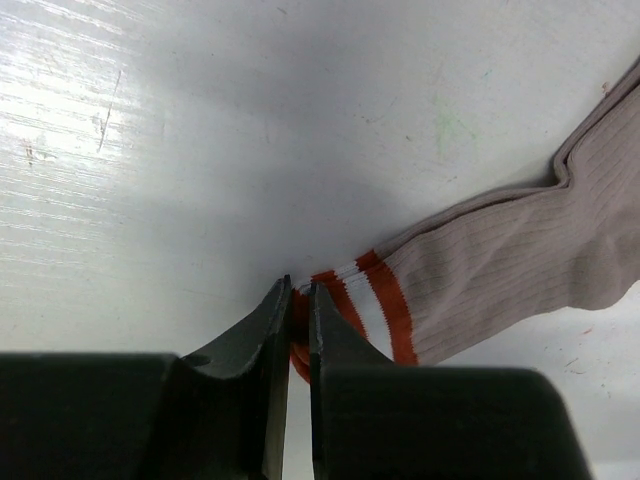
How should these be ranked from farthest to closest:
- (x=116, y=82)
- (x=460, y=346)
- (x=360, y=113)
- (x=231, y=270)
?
(x=460, y=346)
(x=231, y=270)
(x=360, y=113)
(x=116, y=82)

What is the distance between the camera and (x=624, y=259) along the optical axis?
0.628ft

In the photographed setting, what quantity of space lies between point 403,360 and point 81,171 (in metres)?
0.158

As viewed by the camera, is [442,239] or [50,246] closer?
[50,246]

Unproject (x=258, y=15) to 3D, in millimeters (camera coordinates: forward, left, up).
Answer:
(102, 16, 60)

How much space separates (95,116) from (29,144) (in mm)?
20

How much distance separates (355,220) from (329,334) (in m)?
0.062

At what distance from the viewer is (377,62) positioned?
0.116 meters

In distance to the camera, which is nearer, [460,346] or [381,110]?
[381,110]

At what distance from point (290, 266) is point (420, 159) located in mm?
61

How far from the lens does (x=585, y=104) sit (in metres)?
0.141

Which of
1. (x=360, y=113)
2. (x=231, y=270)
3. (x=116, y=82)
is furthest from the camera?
(x=231, y=270)

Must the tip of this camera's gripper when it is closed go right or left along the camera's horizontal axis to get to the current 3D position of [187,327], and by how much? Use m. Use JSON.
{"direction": "left", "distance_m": 0.046}

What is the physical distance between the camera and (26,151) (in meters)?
0.106

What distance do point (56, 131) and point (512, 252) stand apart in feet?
0.573

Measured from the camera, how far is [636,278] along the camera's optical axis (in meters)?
0.200

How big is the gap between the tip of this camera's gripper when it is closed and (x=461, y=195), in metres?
0.071

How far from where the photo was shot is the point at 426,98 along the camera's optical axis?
0.126 m

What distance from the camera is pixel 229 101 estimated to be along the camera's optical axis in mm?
112

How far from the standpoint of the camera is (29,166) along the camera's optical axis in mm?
108

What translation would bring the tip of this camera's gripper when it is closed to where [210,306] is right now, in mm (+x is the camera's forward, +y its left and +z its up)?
(1, 36, -7)

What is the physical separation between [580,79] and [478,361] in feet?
0.488

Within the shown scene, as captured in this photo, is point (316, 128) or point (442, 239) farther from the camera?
point (442, 239)

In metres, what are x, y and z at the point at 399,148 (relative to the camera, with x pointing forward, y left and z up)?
(0.133, -0.028, 0.032)

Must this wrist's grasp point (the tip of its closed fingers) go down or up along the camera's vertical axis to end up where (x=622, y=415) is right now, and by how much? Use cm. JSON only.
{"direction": "down", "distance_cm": 12.0}

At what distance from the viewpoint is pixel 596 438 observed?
1.054 ft

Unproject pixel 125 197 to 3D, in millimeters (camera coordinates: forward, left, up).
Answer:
(120, 59, 14)
